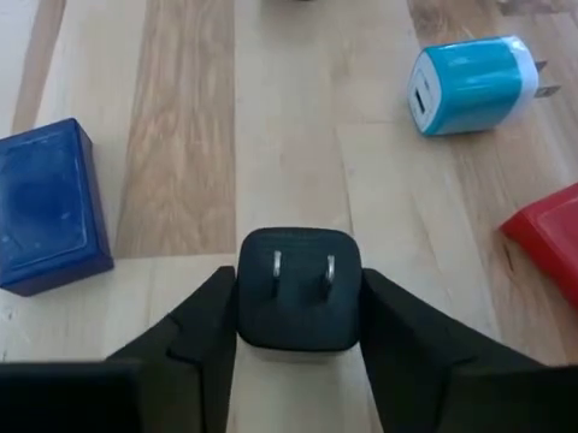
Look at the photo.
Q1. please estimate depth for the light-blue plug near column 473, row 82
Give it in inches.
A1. 5.6 inches

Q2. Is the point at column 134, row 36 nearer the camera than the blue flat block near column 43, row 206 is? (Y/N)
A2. N

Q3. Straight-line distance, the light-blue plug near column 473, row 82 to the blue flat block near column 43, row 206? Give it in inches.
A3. 6.2 inches

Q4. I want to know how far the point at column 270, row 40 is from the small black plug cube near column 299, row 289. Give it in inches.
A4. 5.5 inches

